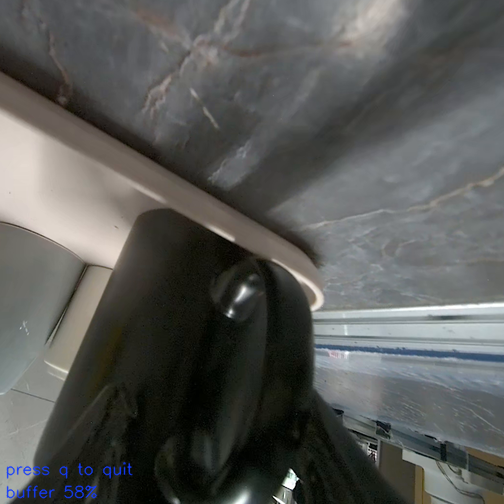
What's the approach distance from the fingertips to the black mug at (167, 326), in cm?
2.3
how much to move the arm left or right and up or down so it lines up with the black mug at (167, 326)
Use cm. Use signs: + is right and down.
(-1.3, -0.5)
